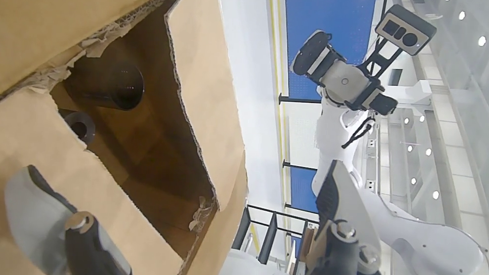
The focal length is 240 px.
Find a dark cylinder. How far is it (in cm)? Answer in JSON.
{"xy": [94, 83], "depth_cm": 22.5}
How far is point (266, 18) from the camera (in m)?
2.59
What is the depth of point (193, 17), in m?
0.17
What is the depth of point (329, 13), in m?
2.40
